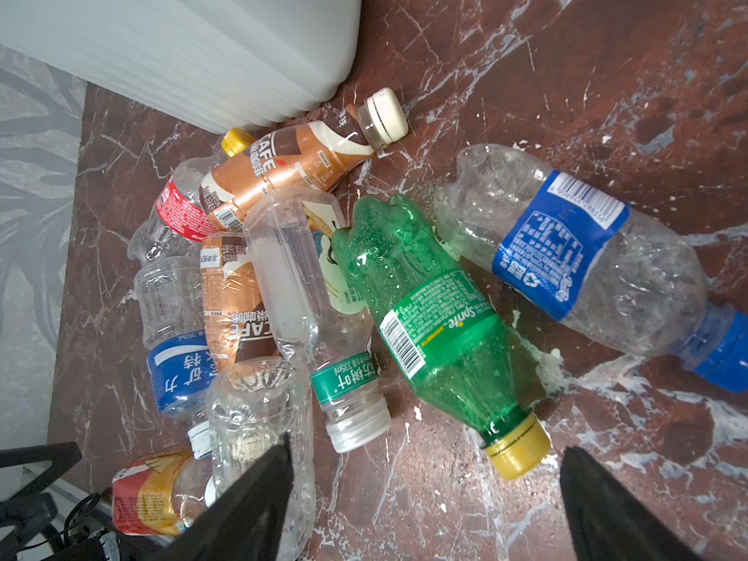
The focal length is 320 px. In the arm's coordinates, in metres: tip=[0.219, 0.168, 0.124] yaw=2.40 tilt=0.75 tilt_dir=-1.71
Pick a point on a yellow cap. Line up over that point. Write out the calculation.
Yellow cap: pixel (518, 452)
Where the gripper would land: (485, 407)
Offset right in the picture ≈ 0.013 m
Offset up in the picture ≈ -0.018 m
Picture right, in the arm's axes = (cos(yaw), sin(yaw)) = (cos(2.40), sin(2.40)) = (-0.737, 0.675)
Picture up, in the arm's axes = (-sin(yaw), cos(yaw)) = (-0.675, -0.737)
Move = offset right × picture right + offset up × picture up = 0.013 × (-0.737, 0.675) + (-0.018) × (-0.675, -0.737) = (0.003, 0.022) m
Goal = tip + move = (0.219, 0.168) + (0.003, 0.022) = (0.222, 0.190) m
Length of the move = √(0.003² + 0.022²) = 0.022 m
Lined up before moving (within 0.02 m)? 0.022 ≥ 0.02, so no
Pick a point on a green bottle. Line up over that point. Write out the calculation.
Green bottle: pixel (441, 329)
Where the gripper would land: (485, 407)
Offset right in the picture ≈ -0.017 m
Offset up in the picture ≈ 0.035 m
Picture right, in the arm's axes = (cos(yaw), sin(yaw)) = (cos(2.40), sin(2.40)) = (-0.737, 0.675)
Picture up, in the arm's axes = (-sin(yaw), cos(yaw)) = (-0.675, -0.737)
Move = offset right × picture right + offset up × picture up = -0.017 × (-0.737, 0.675) + 0.035 × (-0.675, -0.737) = (-0.011, -0.037) m
Goal = tip + move = (0.219, 0.168) + (-0.011, -0.037) = (0.208, 0.131) m
Length of the move = √((-0.011)² + (-0.037)²) = 0.039 m
Lined up before moving (within 0.02 m)? 0.039 ≥ 0.02, so no
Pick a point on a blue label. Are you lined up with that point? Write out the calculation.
Blue label: pixel (572, 219)
Where the gripper would land: (485, 407)
Offset right in the picture ≈ 0.043 m
Offset up in the picture ≈ 0.082 m
Picture right, in the arm's axes = (cos(yaw), sin(yaw)) = (cos(2.40), sin(2.40)) = (-0.737, 0.675)
Picture up, in the arm's axes = (-sin(yaw), cos(yaw)) = (-0.675, -0.737)
Move = offset right × picture right + offset up × picture up = 0.043 × (-0.737, 0.675) + 0.082 × (-0.675, -0.737) = (-0.087, -0.031) m
Goal = tip + move = (0.219, 0.168) + (-0.087, -0.031) = (0.132, 0.137) m
Length of the move = √((-0.087)² + (-0.031)²) = 0.092 m
Lined up (within 0.02 m)? 0.092 ≥ 0.02, so no
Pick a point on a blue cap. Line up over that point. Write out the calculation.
Blue cap: pixel (741, 361)
Where the gripper would land: (485, 407)
Offset right in the picture ≈ 0.099 m
Offset up in the picture ≈ 0.023 m
Picture right, in the arm's axes = (cos(yaw), sin(yaw)) = (cos(2.40), sin(2.40)) = (-0.737, 0.675)
Picture up, in the arm's axes = (-sin(yaw), cos(yaw)) = (-0.675, -0.737)
Move = offset right × picture right + offset up × picture up = 0.099 × (-0.737, 0.675) + 0.023 × (-0.675, -0.737) = (-0.088, 0.050) m
Goal = tip + move = (0.219, 0.168) + (-0.088, 0.050) = (0.131, 0.218) m
Length of the move = √((-0.088)² + 0.050²) = 0.101 m
Lined up before moving (within 0.02 m)? 0.101 ≥ 0.02, so no
